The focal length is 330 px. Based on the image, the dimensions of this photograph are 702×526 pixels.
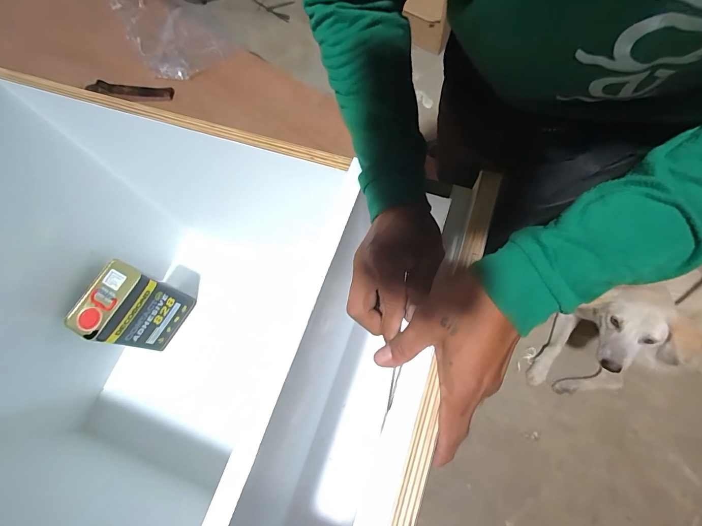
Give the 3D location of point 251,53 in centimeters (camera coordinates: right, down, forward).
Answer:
(-42.6, -90.6, 144.7)

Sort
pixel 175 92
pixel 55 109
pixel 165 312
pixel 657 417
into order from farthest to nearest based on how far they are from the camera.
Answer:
1. pixel 175 92
2. pixel 657 417
3. pixel 165 312
4. pixel 55 109

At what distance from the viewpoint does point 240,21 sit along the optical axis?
1492 millimetres

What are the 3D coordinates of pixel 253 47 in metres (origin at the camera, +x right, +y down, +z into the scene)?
(-0.427, -0.951, 1.479)

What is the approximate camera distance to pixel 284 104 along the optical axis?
151.1cm

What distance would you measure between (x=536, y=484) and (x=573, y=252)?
0.968 m

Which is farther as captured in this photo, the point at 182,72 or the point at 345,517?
the point at 182,72

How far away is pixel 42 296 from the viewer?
747mm

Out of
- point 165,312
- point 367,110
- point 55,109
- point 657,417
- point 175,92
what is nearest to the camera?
point 367,110

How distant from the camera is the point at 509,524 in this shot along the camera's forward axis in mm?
879

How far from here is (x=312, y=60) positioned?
1517 millimetres

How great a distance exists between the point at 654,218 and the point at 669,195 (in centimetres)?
1.5

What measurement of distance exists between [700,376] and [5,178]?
1.711 metres

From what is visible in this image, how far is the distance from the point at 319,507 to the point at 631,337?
2.379ft

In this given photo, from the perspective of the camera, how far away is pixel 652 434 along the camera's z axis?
3.056 feet

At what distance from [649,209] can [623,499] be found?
1085 mm

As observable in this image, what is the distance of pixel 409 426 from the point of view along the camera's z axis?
0.758 metres

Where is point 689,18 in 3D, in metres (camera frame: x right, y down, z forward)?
(0.166, -0.120, 0.164)

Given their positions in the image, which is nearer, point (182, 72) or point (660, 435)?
point (660, 435)

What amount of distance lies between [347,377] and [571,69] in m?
0.709

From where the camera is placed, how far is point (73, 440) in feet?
2.893

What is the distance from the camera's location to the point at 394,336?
12.26 inches

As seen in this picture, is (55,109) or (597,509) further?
(597,509)
